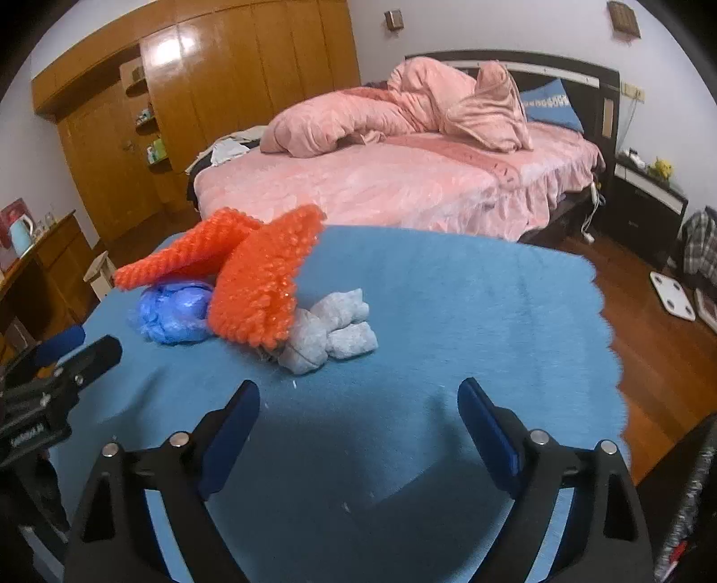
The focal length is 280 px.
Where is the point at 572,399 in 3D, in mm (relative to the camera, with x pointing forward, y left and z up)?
(120, -127, -56)

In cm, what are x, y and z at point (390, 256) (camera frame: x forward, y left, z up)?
(23.5, -2.8, 4.3)

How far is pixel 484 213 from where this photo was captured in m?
0.574

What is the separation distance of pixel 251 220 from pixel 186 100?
291.8 cm

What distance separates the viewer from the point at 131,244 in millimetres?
2028

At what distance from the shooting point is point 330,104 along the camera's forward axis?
690 millimetres

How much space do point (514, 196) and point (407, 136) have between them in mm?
462

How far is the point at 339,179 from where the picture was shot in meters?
0.558

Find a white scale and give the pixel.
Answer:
[671,295]

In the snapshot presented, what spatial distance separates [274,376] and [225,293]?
5.9 centimetres

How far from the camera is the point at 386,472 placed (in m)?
0.115

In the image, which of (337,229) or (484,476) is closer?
(484,476)

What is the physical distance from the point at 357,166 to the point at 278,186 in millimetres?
197

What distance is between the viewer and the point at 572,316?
16.2 cm

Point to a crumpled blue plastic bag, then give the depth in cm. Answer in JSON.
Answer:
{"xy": [173, 314], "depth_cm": 17.7}

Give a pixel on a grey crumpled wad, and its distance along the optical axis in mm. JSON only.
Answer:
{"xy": [333, 337], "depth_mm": 154}

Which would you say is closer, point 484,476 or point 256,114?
point 484,476

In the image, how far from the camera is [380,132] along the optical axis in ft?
2.698

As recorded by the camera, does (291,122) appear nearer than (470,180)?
No

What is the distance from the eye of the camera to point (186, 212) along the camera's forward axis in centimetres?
223.8
